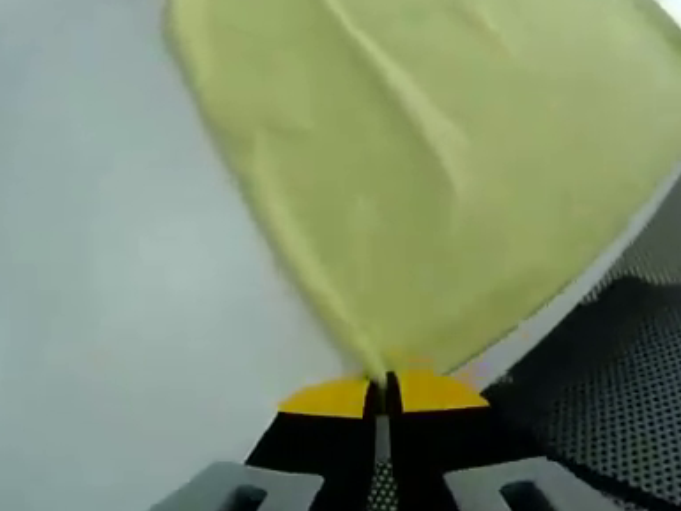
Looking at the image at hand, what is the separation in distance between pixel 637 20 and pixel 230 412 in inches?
14.02

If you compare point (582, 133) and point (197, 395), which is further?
point (582, 133)

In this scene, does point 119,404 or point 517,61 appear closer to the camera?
point 119,404

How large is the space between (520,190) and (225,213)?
0.119 meters

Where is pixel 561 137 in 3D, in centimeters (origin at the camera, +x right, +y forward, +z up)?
(10.5, 15.0, 5.4)

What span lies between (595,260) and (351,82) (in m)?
0.135

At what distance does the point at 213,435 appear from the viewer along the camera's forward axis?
12.0 cm

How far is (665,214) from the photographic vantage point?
150mm

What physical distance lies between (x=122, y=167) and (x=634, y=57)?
303 millimetres

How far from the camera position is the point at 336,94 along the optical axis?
0.145m

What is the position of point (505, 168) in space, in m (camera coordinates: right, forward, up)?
(0.069, 0.144, 0.035)

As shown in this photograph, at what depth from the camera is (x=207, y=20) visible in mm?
148

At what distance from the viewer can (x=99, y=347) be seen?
4.82 inches

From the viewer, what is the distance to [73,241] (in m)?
0.128

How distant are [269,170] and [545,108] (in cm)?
13.2

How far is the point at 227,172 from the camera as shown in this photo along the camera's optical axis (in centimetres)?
13.7

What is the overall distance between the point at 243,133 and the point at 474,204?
96 millimetres

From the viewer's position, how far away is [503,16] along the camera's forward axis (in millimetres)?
160

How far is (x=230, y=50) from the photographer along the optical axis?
5.74 inches

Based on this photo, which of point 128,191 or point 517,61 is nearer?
point 128,191

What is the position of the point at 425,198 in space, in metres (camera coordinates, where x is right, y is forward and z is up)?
(0.032, 0.139, 0.021)
